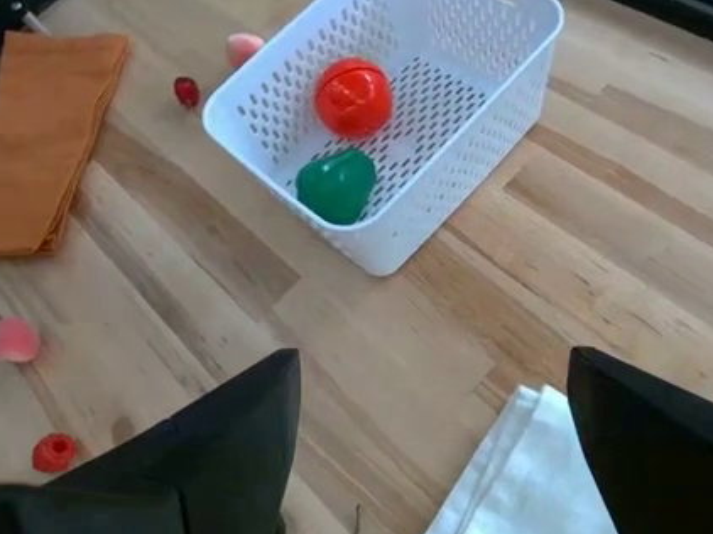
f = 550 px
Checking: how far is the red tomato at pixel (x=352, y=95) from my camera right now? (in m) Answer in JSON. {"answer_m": 0.373}
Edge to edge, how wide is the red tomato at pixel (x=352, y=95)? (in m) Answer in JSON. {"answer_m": 0.054}
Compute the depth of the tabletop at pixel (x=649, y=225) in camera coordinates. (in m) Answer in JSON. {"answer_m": 0.342}
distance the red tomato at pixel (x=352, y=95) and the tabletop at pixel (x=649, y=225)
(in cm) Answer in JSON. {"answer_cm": 21.1}
